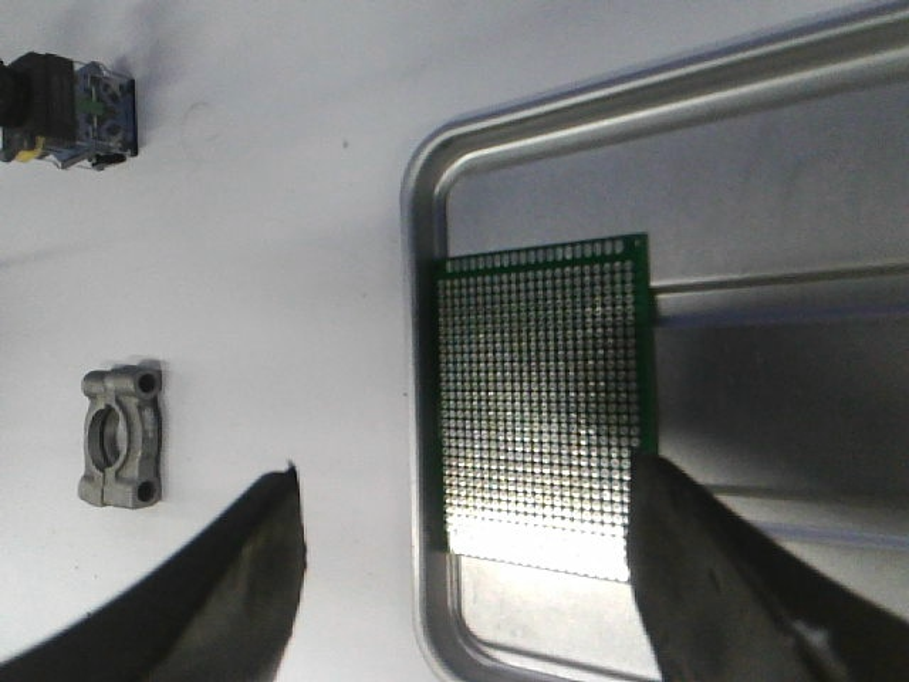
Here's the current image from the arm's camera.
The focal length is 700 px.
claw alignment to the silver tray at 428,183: 1 cm to the left; 4 cm up.
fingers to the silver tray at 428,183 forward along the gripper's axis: 9 cm.
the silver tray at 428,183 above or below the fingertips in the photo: Above.
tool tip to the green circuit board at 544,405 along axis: 6 cm.
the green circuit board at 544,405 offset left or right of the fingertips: 2 cm to the right.
